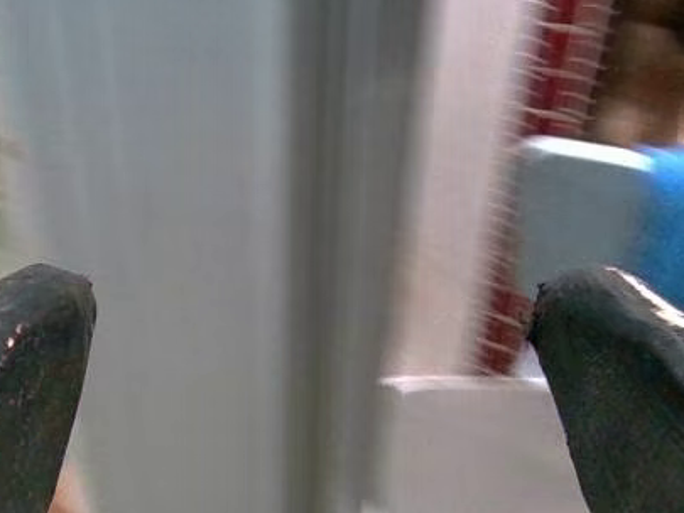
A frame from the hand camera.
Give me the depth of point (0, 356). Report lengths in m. 0.067m
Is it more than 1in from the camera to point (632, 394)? yes
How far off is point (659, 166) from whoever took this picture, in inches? 24.3in
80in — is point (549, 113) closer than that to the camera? yes
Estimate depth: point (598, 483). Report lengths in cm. 8.7cm
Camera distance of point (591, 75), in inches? 31.5in
